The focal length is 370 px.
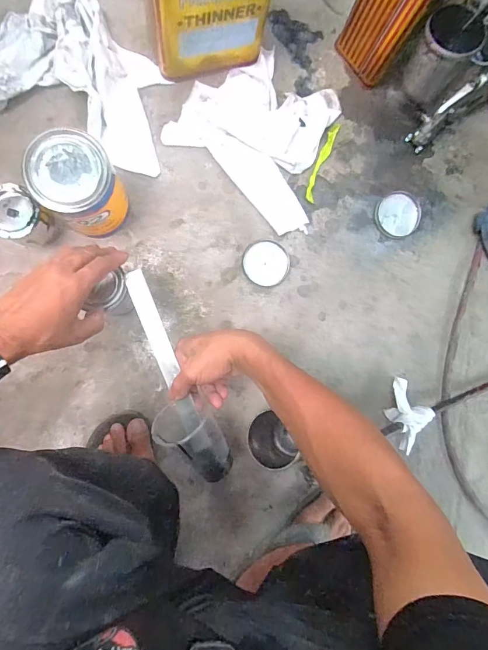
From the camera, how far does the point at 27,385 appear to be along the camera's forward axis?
580 mm

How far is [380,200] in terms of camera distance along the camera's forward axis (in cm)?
63.7

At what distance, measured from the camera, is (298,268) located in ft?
2.047

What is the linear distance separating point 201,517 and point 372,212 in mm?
585

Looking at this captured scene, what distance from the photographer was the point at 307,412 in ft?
1.198

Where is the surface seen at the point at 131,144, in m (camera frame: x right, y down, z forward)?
(-0.179, -0.288, 0.595)

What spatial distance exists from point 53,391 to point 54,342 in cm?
23.0

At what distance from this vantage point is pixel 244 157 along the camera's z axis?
23.73 inches

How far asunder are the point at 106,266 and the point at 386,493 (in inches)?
13.98

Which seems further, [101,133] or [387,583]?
[101,133]

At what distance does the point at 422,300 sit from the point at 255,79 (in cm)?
45.9

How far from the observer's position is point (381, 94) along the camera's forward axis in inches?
25.03

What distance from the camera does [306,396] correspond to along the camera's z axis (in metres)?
0.374

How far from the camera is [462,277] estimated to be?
0.651 meters

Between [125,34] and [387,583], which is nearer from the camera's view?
[387,583]

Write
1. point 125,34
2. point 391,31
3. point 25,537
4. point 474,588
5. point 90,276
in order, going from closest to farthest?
1. point 25,537
2. point 474,588
3. point 90,276
4. point 391,31
5. point 125,34

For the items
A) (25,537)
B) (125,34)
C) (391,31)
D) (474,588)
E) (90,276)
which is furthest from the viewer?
(125,34)

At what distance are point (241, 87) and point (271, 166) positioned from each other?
132 millimetres

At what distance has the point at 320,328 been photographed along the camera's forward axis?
24.79 inches

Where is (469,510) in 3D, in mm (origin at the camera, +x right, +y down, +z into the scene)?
(391, 322, 647)

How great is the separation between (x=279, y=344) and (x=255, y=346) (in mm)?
205

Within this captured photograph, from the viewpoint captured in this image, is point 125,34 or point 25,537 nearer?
point 25,537

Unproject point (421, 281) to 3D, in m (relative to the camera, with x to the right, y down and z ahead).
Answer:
(0.308, -0.075, 0.648)
